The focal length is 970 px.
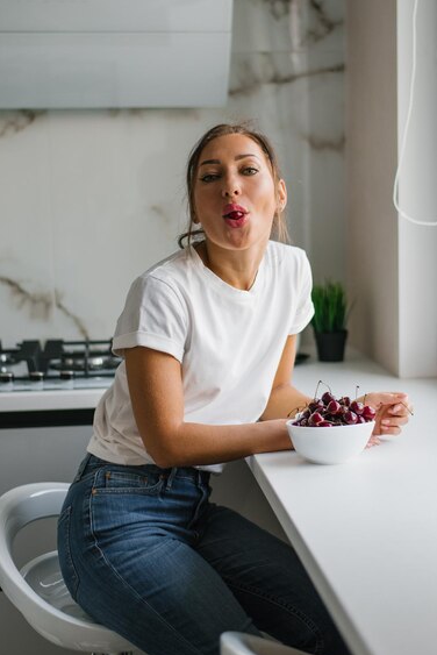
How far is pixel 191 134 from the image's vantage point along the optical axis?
2527 millimetres

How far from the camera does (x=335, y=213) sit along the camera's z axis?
2609 millimetres

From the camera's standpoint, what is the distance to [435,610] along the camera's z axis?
883 mm

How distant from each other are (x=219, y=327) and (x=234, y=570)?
1.22 ft

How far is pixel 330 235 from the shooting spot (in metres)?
2.62

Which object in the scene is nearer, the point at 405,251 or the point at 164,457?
the point at 164,457

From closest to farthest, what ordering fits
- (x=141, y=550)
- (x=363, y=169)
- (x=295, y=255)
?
(x=141, y=550), (x=295, y=255), (x=363, y=169)

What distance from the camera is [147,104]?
2.45 m

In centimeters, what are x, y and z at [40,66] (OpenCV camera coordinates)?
(-43, -63, 234)

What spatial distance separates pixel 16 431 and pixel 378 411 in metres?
0.82

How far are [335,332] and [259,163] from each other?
0.88m

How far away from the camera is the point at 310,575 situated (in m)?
1.03

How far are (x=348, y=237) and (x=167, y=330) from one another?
1.26 meters

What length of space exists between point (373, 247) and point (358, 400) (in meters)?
0.83

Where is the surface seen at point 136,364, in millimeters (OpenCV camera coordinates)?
(-120, 55, 1422)

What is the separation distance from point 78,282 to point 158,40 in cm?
65

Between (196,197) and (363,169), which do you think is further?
(363,169)

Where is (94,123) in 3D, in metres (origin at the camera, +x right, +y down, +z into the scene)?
(-0.32, -0.53, 2.51)

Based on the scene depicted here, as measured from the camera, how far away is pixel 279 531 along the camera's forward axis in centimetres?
201

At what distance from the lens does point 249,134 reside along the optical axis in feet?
5.26

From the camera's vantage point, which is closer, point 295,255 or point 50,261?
point 295,255

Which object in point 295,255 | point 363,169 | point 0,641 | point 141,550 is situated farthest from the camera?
point 363,169

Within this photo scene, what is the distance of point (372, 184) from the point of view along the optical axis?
2306mm
